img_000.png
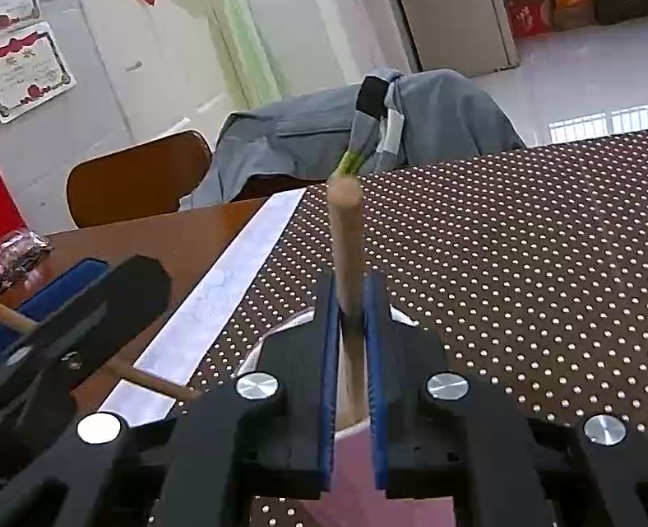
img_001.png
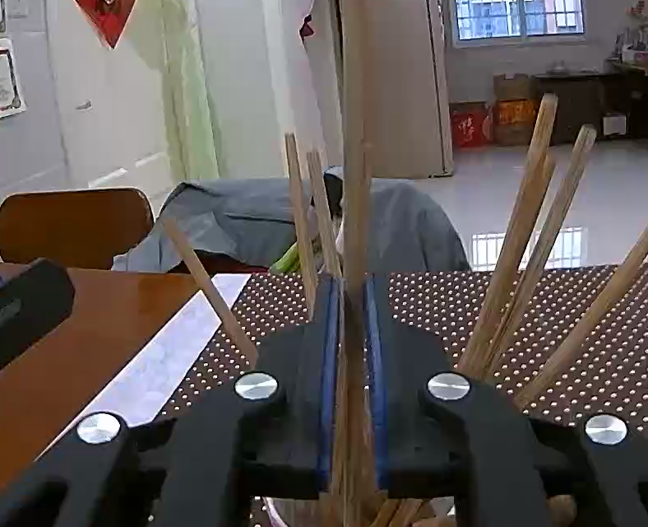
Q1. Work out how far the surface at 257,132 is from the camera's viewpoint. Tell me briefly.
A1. Depth: 2.21 m.

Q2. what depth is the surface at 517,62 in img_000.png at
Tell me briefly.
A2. About 3.20 m from the camera.

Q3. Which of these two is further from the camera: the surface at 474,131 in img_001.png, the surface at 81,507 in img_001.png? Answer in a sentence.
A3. The surface at 474,131 in img_001.png lies farther out.

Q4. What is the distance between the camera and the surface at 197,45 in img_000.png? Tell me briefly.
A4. 1.91 m, roughly.

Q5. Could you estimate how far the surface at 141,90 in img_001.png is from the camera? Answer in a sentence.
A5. The camera is 1.86 m from the surface at 141,90 in img_001.png.

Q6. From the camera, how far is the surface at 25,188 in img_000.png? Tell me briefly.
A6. Depth: 1.09 m.

